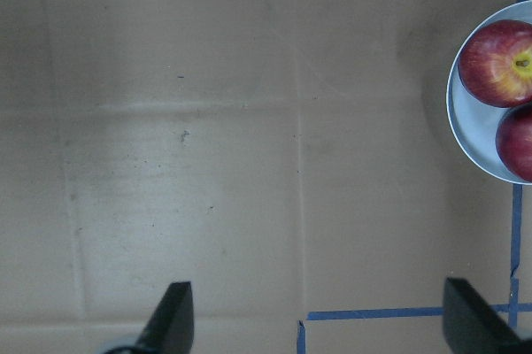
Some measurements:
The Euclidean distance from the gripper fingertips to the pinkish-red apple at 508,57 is 29.3 cm.
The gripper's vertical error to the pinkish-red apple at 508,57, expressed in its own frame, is 11.0 cm up.
